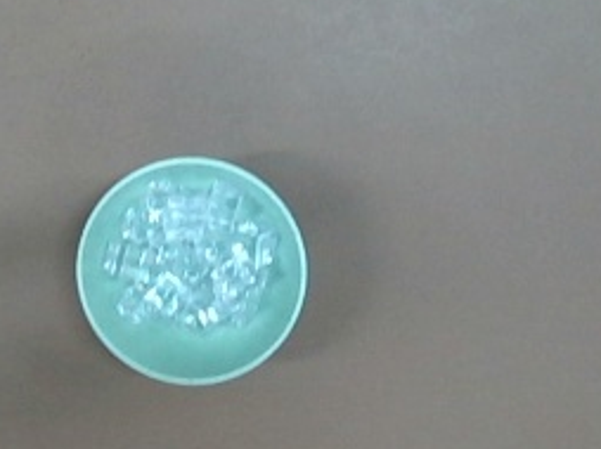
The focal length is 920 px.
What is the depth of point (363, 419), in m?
0.600
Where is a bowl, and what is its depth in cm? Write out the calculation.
Pixel: (266, 339)
Endpoints: (76, 270), (308, 270)
Size in the image = 308 - 76 = 232 px
Real size ≈ 14.3 cm
Distance from the camera = focal length * real size / size in the image = 920 * 14.3 / 232 = 56.7 cm
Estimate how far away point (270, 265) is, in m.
0.566
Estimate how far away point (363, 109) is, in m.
0.562
